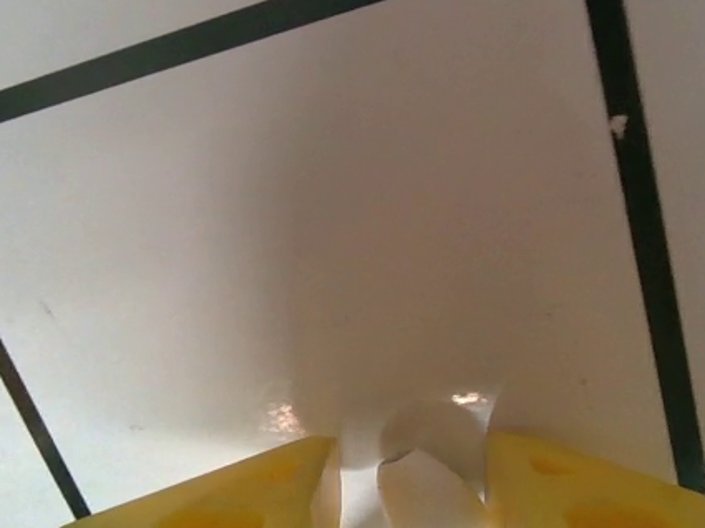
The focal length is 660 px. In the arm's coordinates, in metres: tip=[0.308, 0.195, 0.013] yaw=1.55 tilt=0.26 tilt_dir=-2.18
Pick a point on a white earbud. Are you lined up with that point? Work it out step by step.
White earbud: at (423, 487)
Going straight down, the gripper lands at: (412, 468)
Offset right in the image ≈ 0.002 m
Offset up in the image ≈ -0.002 m
Image right, in the arm's axes = (cos(yaw), sin(yaw)) = (cos(1.55), sin(1.55)) = (0.021, 1.000)
Image up, in the arm's axes = (-sin(yaw), cos(yaw)) = (-1.000, 0.021)
Move = offset right × image right + offset up × image up = 0.002 × (0.021, 1.000) + (-0.002) × (-1.000, 0.021) = (0.002, 0.002) m
Target = tip + move = (0.308, 0.195) + (0.002, 0.002) = (0.310, 0.197) m
Distance to move = √(0.002² + 0.002²) = 0.003 m
Lined up (within 0.02 m)? 0.003 < 0.02, so yes
